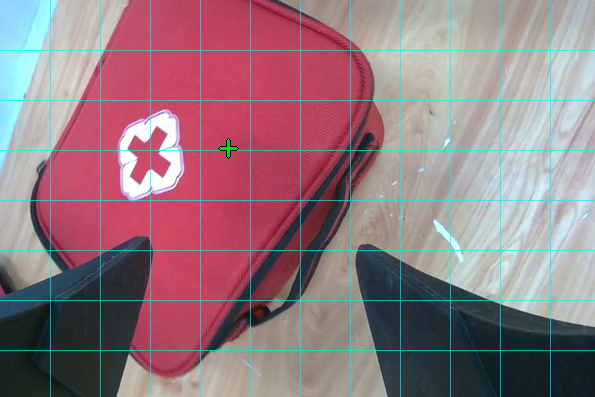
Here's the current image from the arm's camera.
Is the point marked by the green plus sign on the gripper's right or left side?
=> left
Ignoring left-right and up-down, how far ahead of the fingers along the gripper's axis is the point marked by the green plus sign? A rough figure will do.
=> roughly 9 cm
